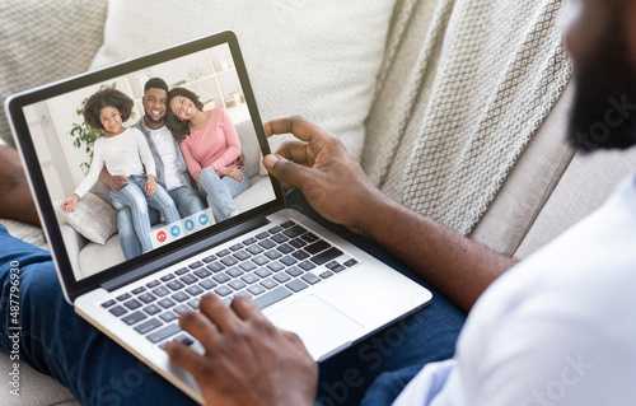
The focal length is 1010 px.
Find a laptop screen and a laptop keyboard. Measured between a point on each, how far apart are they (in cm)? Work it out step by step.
Laptop screen: at (140, 143), depth ≈ 110.8 cm
Laptop keyboard: at (232, 279), depth ≈ 109.4 cm
Gap across the image ≈ 17.9 cm
Depth gap = 110.8 - 109.4 = 1.4 cm
Distance = √(gap across the image² + depth gap²) = √(17.9² + 1.4²) = 18.0 cm
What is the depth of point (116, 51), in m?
1.387
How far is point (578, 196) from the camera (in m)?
1.178
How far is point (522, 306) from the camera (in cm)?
78.3
